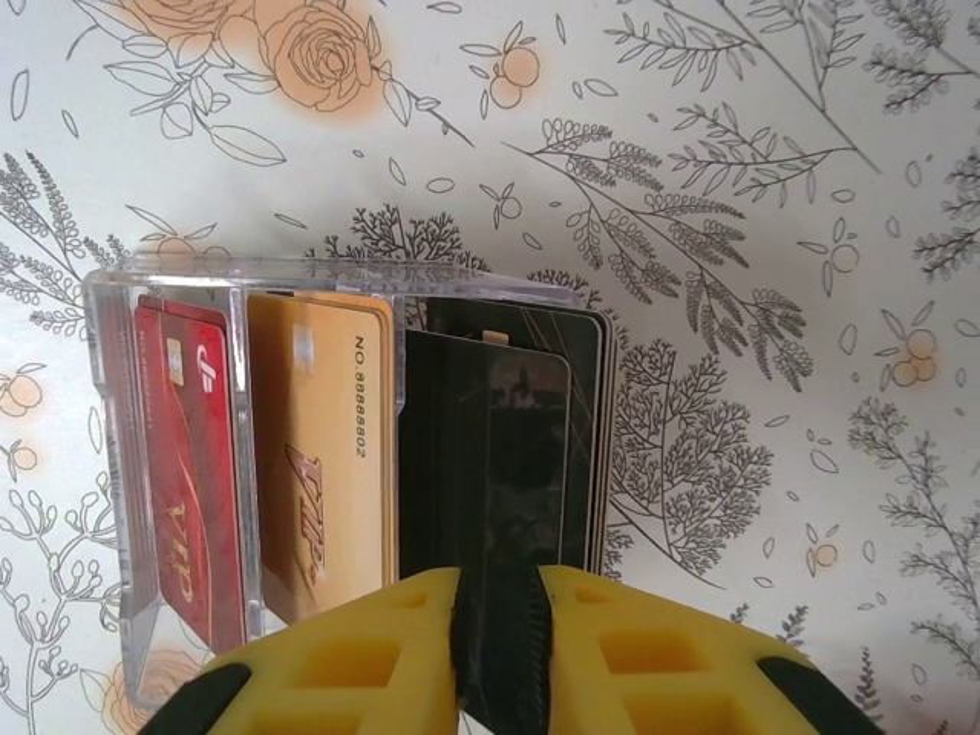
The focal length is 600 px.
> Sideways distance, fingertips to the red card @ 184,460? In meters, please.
Left 0.077 m.
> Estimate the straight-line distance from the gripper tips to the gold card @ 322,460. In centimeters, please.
5.6 cm.
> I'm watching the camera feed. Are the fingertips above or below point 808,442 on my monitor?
Below.
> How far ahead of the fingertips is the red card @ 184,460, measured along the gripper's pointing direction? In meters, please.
0.054 m.
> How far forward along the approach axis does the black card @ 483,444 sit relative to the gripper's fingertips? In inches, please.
1.2 in.
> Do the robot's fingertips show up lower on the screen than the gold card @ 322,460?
Yes.
